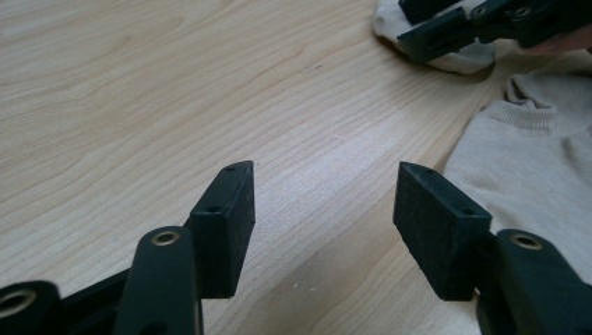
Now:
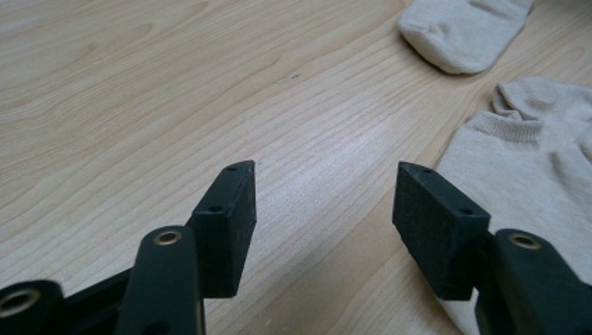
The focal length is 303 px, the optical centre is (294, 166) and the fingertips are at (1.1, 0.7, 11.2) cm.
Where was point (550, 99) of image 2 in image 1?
[563, 89]
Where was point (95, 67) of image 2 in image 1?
[132, 56]
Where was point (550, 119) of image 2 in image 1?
[563, 108]
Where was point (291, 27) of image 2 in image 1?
[313, 21]
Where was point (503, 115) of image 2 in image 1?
[517, 103]
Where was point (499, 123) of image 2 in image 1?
[513, 111]
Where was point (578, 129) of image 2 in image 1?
[590, 117]
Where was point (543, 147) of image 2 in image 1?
[556, 133]
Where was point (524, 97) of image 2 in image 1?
[537, 87]
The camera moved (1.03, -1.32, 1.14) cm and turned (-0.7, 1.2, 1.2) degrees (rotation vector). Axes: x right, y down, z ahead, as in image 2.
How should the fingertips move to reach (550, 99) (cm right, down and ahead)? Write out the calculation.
Match in image 1: (563, 89)
Lens distortion: small
With the camera's turn undone = (563, 89) rotated by (0.7, -1.2, -1.2) degrees = (551, 81)
Parallax in y = 81 − 99 = -18 px
Pixels from centre = 81 − 166 = -85 px
Depth = (focal length × move down − pixels from centre × move ahead) ÷ parallax = (303 × (-1.32) − (-85) × 1.14) ÷ (-18) = (-399.96 − (-96.9)) ÷ (-18) = -303.06 ÷ (-18) = 16.8 cm
Right of the camera ≈ 14.4 cm
Down from the camera ≈ -3.8 cm
From the fingertips = (right, down, depth) − fingertips = (14.4, -3.8, 16.8) − (1.1, 0.7, 11.2) = (13.3, -4.5, 5.6) cm
Between the fingers? no
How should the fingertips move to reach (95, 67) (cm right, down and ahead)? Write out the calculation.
Match in image 1: (132, 56)
Lens distortion: small
With the camera's turn undone = (132, 56) rotated by (0.7, -1.2, -1.2) degrees = (121, 54)
Parallax in x = 121 − 95 = 26 px
Pixels from centre = 121 − 294 = -173 px
Depth = (focal length × move right − pixels from centre × move ahead) ÷ parallax = (303 × 1.03 − (-173) × 1.14) ÷ 26 = (312.09 − (-197.22)) ÷ 26 = 509.31 ÷ 26 = 19.6 cm
Right of the camera ≈ -13.0 cm
Down from the camera ≈ -6.5 cm
From the fingertips = (right, down, depth) − fingertips = (-13.0, -6.5, 19.6) − (1.1, 0.7, 11.2) = (-14.1, -7.2, 8.4) cm
Between the fingers? no
